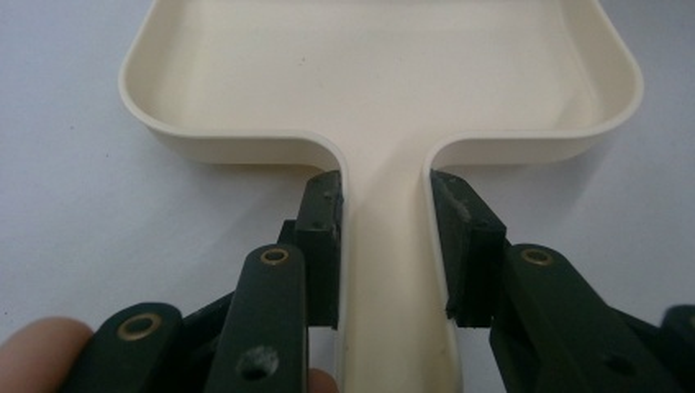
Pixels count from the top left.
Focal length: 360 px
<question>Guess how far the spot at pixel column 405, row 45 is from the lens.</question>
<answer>14.4 cm</answer>
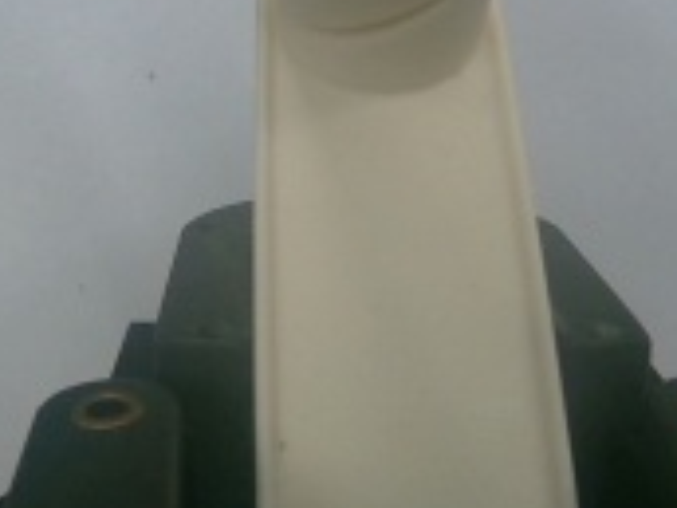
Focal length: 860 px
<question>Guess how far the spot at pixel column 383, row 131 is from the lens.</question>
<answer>8.9 cm</answer>
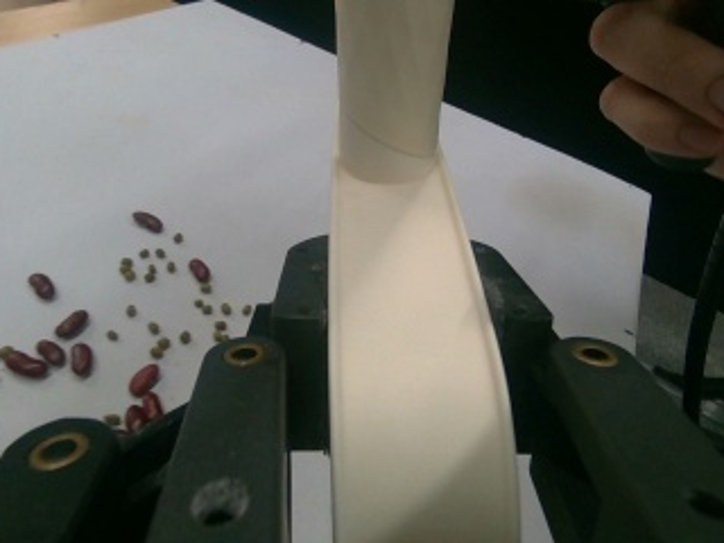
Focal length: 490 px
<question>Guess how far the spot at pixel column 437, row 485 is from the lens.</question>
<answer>6.1 cm</answer>
